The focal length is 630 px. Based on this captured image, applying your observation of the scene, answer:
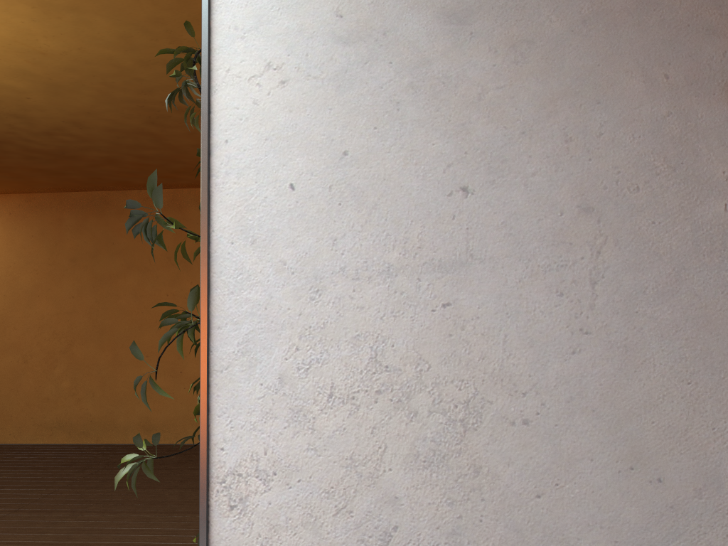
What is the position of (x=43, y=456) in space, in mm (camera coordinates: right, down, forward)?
(-3385, 1943, 6664)

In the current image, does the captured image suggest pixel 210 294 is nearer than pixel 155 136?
Yes

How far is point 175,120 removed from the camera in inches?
196

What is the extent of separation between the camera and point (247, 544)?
5.02 feet

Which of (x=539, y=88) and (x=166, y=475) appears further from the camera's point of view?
(x=166, y=475)

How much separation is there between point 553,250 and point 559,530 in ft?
2.16

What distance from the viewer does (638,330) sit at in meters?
1.50

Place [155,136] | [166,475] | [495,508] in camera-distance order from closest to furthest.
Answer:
[495,508] < [155,136] < [166,475]

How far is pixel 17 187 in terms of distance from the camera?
733 centimetres

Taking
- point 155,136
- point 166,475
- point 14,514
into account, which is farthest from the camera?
point 166,475

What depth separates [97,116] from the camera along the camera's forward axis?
4851mm

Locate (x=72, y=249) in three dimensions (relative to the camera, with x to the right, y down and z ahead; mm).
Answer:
(-3513, -287, 7589)

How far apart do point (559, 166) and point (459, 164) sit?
24 cm

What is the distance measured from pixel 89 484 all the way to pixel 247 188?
4880 mm

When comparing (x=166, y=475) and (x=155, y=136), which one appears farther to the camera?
(x=166, y=475)

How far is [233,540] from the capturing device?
5.03ft

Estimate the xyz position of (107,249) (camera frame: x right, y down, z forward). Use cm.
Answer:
(-307, -28, 755)

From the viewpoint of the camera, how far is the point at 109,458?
654cm

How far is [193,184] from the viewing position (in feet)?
24.0

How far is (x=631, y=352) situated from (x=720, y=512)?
16.2 inches

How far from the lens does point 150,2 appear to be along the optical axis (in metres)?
3.14

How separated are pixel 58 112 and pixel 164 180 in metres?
2.32

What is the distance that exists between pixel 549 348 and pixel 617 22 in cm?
82
